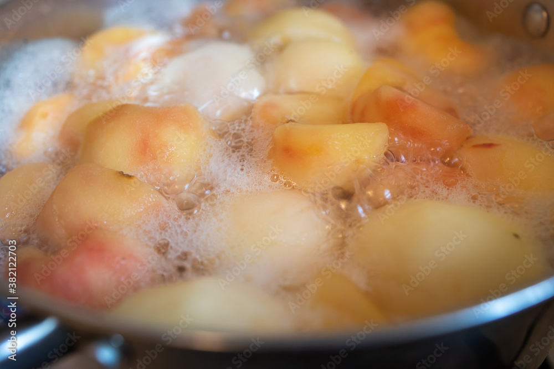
The physical length of the peeled apple chunk near [442, 256] comes to roughly 0.066 metres.
